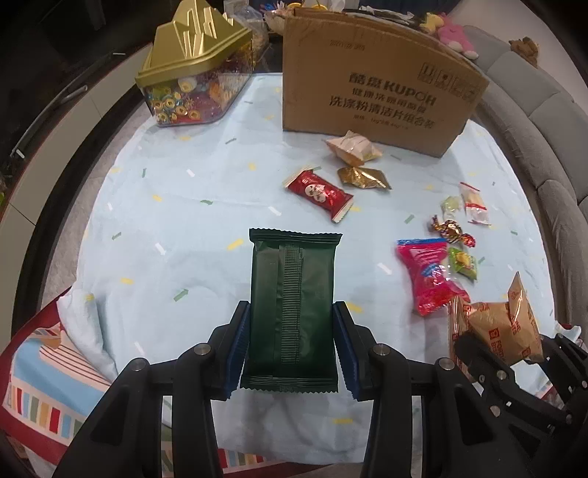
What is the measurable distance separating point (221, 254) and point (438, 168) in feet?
0.97

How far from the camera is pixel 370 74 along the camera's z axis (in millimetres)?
167

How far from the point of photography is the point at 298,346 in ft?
0.36

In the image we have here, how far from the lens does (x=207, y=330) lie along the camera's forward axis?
164 mm

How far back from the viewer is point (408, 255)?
0.18m

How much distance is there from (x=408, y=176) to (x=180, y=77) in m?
0.30

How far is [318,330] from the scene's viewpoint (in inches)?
4.45

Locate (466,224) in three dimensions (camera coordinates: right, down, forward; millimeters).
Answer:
(214, -30, 214)

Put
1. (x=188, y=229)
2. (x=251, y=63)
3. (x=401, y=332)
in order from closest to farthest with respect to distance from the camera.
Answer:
(x=401, y=332)
(x=188, y=229)
(x=251, y=63)

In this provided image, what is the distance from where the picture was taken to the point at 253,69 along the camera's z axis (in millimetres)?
343

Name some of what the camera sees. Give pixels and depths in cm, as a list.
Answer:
- gold wrapper (362, 177): 22.0 cm
- red candy (319, 191): 19.9 cm
- cardboard box (375, 85): 17.7 cm
- cream wrapper (354, 147): 20.7 cm
- dark green packet (293, 309): 11.5 cm

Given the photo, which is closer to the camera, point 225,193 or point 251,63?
point 225,193

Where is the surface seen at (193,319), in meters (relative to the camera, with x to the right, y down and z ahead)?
(-0.080, 0.057, 0.167)

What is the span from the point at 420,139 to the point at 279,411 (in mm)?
334

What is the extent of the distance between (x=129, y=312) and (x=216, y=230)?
0.12 metres

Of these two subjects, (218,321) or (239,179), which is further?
(239,179)

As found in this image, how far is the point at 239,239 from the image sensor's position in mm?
196

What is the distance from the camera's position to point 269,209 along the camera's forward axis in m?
0.21
